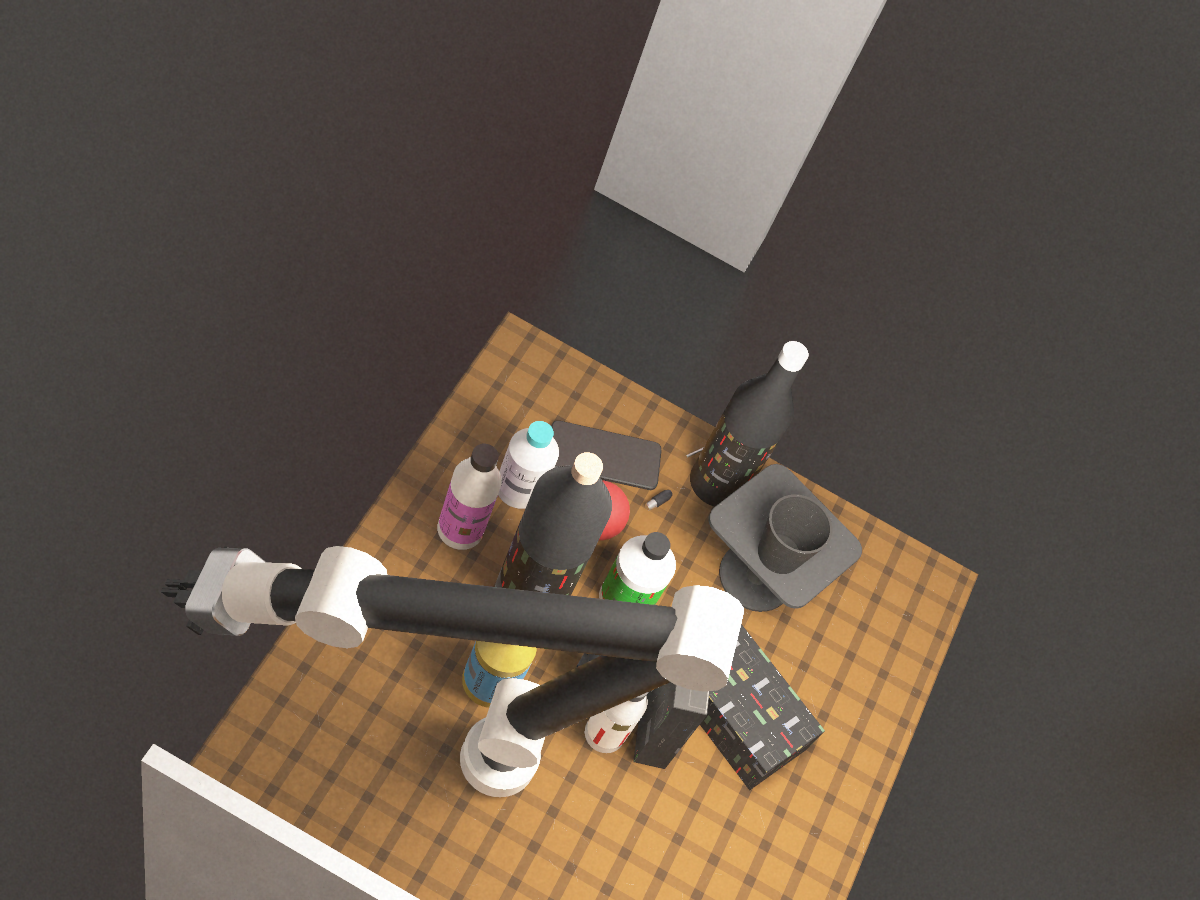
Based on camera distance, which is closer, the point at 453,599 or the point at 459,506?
the point at 453,599

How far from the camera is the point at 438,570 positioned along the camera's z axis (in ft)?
6.21

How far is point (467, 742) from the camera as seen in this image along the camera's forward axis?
1757mm

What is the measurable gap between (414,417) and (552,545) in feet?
4.54

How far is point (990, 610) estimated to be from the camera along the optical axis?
10.274 ft

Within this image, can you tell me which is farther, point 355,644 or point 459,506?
point 459,506

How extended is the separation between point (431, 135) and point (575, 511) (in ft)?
6.32

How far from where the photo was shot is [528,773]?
5.753ft

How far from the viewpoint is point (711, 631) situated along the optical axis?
140.5 centimetres

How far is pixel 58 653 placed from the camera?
2.66 meters

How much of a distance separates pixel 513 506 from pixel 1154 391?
206.7 cm

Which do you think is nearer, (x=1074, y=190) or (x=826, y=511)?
(x=826, y=511)

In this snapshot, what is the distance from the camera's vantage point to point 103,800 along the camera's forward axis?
255.4cm

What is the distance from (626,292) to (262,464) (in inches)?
33.90

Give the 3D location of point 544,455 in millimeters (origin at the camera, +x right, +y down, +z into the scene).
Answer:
(-65, 6, 1878)

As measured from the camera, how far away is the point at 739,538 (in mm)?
1868

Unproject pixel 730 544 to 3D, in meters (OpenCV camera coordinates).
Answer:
(0.152, 0.110, 1.862)

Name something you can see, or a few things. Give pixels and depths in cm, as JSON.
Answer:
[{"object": "bottle", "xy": [558, 529], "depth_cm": 168.5}, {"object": "cup", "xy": [793, 533], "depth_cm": 187.1}]
